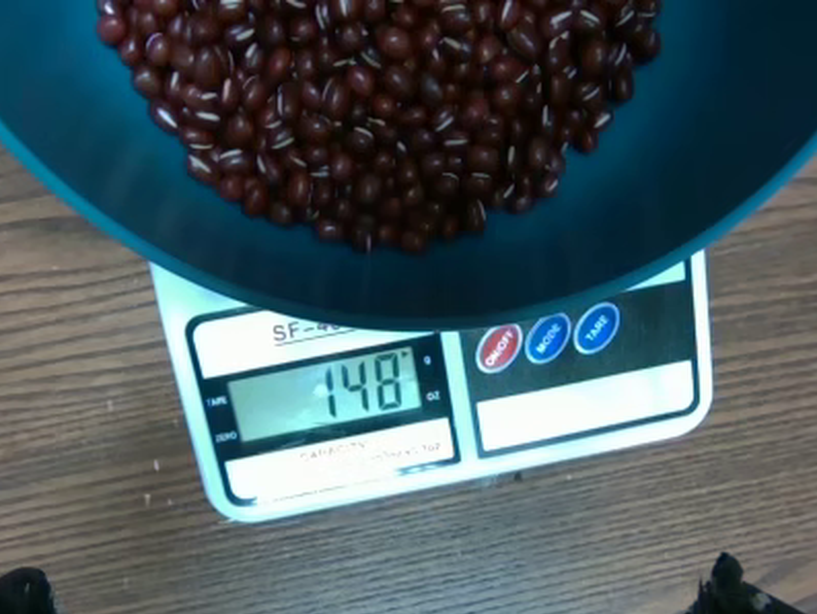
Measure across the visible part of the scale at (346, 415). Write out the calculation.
Actual span ~ 15.3 cm
Edge pixels: (182, 394), (711, 382)
Span in pixels = sqrt((711 - 182)**2 + (394 - 382)**2) = 529 px
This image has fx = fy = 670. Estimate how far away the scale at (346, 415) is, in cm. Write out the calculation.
Depth = focal length * actual span / span in pixels = 670 * 15.3 / 529 = 19.4 cm
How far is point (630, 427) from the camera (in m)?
0.199
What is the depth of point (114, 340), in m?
0.201
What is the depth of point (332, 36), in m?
0.143
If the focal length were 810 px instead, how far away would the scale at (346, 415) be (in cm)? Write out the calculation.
Depth = focal length * actual span / span in pixels = 810 * 15.3 / 529 = 23.4 cm
